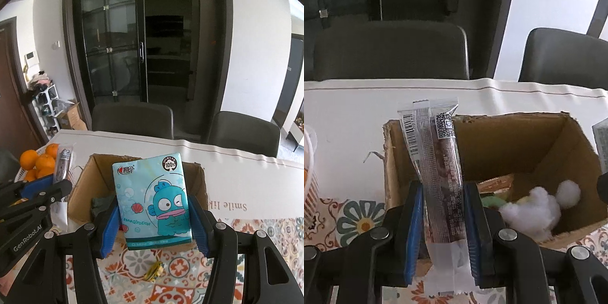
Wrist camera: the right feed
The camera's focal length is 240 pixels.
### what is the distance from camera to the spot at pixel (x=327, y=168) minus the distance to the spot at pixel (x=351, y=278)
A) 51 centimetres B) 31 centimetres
B) 31 centimetres

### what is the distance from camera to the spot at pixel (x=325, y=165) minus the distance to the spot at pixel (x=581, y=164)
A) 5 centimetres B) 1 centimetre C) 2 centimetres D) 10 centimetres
D) 10 centimetres

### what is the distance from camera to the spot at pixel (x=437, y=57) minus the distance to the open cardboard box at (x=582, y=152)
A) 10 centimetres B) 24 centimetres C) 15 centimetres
B) 24 centimetres

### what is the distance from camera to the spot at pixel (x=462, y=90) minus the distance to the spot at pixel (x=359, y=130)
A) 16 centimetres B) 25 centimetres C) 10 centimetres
C) 10 centimetres

